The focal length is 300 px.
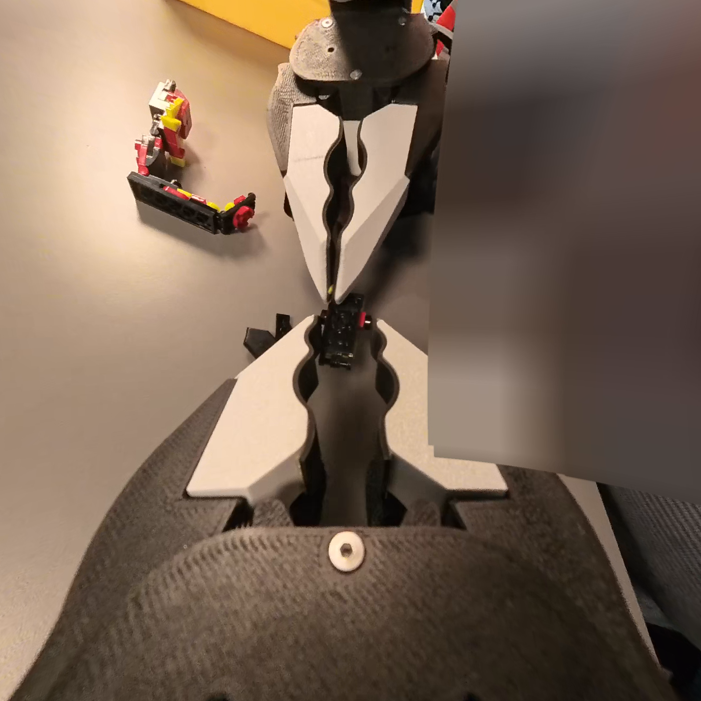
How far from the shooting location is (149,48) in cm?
25.6

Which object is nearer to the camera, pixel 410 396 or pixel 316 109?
pixel 410 396

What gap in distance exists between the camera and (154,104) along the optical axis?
186mm

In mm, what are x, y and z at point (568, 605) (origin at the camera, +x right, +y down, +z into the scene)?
(33, 38, 44)

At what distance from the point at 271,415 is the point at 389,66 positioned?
175 millimetres

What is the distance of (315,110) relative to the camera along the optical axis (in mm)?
148

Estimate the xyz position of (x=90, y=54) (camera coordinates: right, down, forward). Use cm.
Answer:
(-19.6, -22.4, 22.3)

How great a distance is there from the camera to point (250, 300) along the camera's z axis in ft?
0.580

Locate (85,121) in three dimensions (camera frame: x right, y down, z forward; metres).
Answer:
(-0.172, -0.148, 0.192)

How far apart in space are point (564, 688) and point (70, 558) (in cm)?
14.1

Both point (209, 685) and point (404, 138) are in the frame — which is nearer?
point (209, 685)

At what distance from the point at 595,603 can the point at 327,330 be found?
0.381 ft

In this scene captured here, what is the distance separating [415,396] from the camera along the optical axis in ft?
0.291

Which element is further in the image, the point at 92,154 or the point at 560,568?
the point at 92,154

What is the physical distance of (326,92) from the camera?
152mm

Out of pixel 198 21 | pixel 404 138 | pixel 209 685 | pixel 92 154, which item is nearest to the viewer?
pixel 209 685

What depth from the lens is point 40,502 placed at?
0.343 feet

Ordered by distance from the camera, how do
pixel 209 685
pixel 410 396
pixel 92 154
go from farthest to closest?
pixel 92 154, pixel 410 396, pixel 209 685

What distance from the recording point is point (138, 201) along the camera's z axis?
0.179 meters

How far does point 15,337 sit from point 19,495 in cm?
6.5

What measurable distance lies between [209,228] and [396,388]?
0.544ft

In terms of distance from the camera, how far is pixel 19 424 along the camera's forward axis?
11.2 cm
